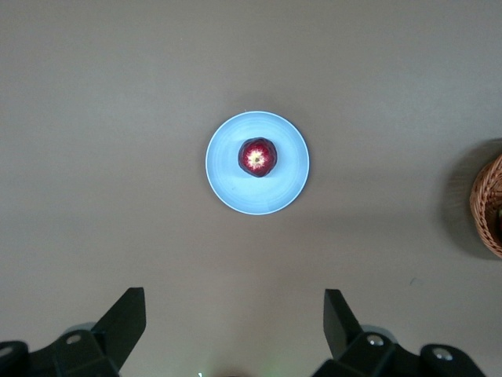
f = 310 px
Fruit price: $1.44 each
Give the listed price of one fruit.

$1.44

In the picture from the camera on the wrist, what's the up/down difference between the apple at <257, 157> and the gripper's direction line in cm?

8.9 cm up

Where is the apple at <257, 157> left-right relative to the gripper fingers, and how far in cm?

1.7 cm right

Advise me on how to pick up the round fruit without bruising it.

Grip it gently around its sides and lift it slowly without squeezing hard.

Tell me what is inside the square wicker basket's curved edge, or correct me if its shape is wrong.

The wicker basket's visible edge is rounded, not square.

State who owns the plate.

Can't tell from the photo.

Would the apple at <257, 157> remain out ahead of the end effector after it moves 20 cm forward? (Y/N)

Y

